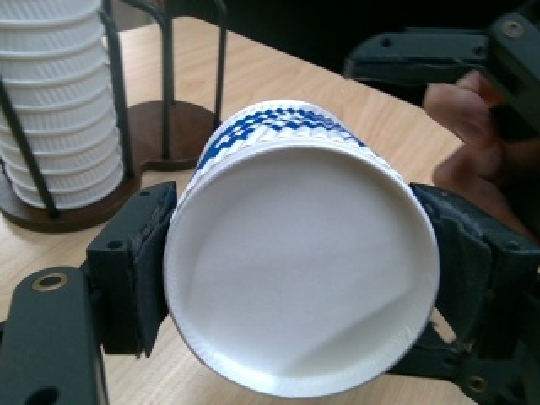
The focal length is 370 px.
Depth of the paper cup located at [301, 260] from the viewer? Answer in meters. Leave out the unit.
0.083
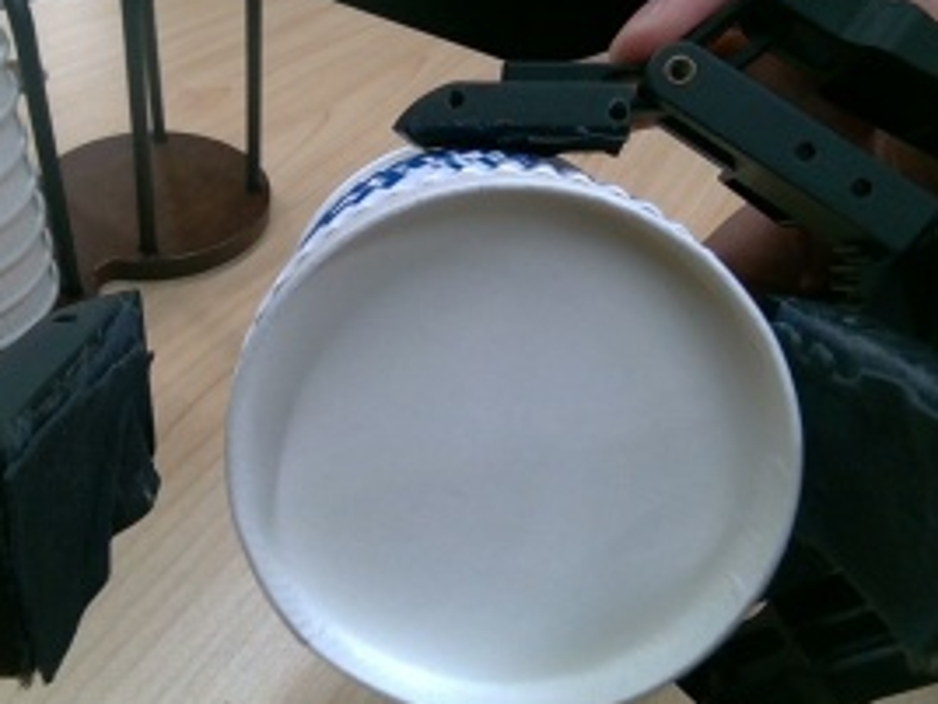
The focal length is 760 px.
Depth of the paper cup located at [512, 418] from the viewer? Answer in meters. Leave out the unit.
0.073
